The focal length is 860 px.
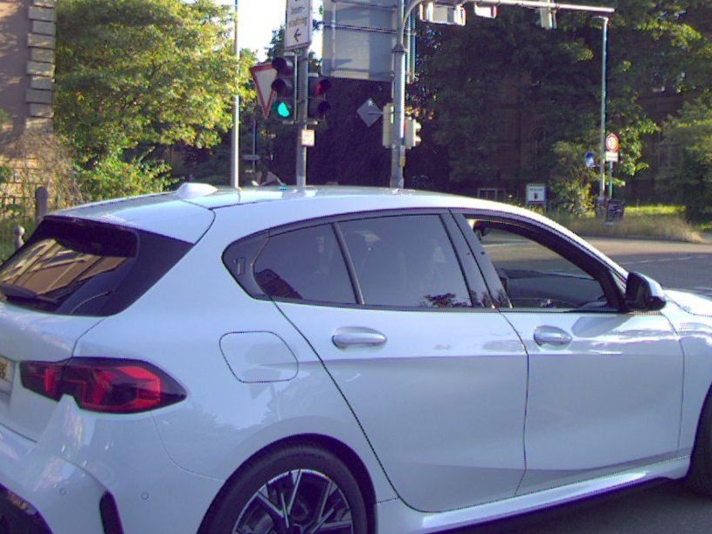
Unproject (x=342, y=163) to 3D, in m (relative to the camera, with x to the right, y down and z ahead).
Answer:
(-0.98, -7.00, 60.41)

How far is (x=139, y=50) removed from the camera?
18.0 meters

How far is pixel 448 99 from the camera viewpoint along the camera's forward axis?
44059mm

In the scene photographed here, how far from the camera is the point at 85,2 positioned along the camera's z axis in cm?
1790

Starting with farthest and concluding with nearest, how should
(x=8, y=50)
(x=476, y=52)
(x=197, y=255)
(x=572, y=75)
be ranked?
(x=476, y=52) → (x=572, y=75) → (x=8, y=50) → (x=197, y=255)

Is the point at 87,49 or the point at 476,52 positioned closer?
the point at 87,49

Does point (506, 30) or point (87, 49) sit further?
point (506, 30)

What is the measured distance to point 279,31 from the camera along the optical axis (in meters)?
10.8

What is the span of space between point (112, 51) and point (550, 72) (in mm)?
32298

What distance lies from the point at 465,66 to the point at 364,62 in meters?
35.2

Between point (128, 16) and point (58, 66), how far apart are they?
375 centimetres

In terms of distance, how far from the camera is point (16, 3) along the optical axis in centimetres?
1703

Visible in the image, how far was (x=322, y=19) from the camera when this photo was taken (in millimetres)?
17104

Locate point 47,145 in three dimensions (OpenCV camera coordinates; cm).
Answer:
(-575, -216, 1549)

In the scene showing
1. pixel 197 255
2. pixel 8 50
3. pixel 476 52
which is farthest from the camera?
pixel 476 52

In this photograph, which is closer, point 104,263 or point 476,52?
point 104,263

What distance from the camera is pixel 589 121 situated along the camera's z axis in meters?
43.0

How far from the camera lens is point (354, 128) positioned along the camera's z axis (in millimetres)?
59932

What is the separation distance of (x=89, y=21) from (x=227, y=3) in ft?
10.3

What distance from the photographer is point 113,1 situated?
17.7 m

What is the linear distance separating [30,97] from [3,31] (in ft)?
4.56

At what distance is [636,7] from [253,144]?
39.6 meters

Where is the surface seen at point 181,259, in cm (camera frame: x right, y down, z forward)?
(-57, -3, 278)
